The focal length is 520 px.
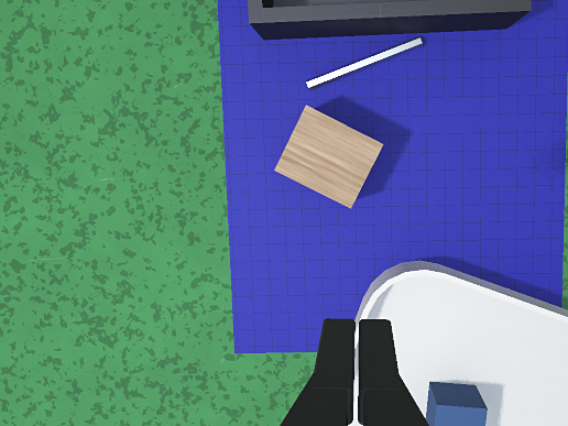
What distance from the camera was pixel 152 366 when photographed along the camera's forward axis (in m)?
0.369

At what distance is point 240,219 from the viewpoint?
347 mm

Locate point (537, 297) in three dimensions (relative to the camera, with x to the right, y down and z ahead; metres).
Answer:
(0.168, 0.056, 0.327)

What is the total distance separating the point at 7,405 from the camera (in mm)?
387

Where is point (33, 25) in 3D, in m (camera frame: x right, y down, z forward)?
(-0.155, -0.118, 0.349)

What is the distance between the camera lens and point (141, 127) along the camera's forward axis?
1.142ft

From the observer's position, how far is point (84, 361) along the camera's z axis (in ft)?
1.232

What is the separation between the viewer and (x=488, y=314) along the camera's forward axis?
1.082 ft

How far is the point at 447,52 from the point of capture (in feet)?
1.031

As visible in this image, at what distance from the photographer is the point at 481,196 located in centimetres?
32.3

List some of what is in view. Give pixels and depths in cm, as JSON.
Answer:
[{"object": "tray", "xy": [512, 366], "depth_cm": 33.2}, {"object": "cube", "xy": [457, 417], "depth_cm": 31.0}, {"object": "block", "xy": [328, 156], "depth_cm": 29.6}]
